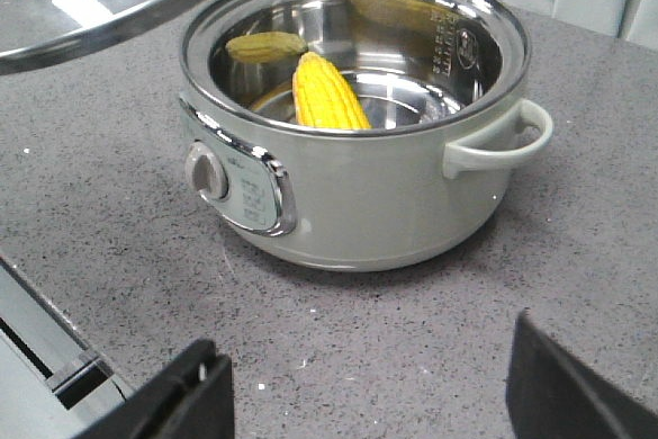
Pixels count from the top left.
fingertips → the corn near (261, 47) - 15.0 in
fingertip distance (the lid near (63, 14)) - 8.7 in
lateral correction for the pot near (431, 53) - right
measured fingertip distance to the round knob near (206, 175) - 10.5 in
Fingers up or down in cam image for the pot near (431, 53) - up
